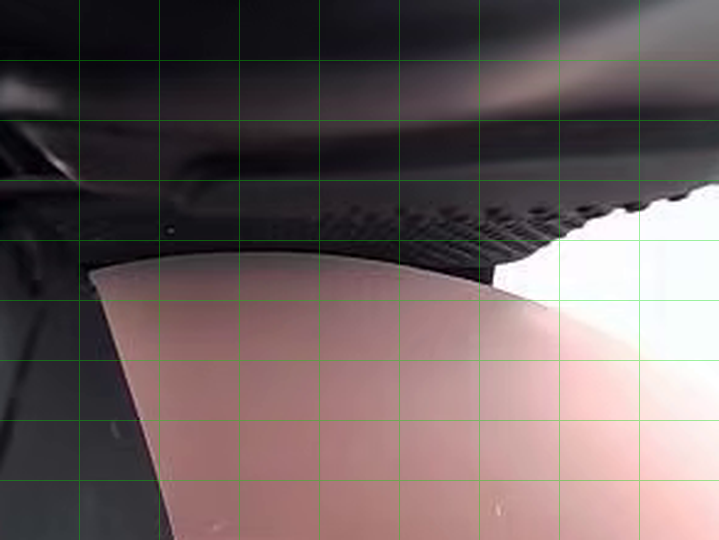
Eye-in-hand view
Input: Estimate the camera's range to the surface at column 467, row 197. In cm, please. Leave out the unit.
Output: 6.6
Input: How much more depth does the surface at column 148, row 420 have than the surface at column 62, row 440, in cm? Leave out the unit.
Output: 3.8
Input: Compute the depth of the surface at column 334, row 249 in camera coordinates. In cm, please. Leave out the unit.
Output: 9.4
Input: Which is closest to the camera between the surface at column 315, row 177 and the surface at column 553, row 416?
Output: surface at column 315, row 177
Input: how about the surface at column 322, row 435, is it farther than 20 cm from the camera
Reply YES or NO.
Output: NO
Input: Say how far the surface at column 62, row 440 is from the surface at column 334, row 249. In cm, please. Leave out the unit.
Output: 4.5
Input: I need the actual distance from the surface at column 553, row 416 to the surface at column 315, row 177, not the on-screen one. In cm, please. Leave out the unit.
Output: 5.3
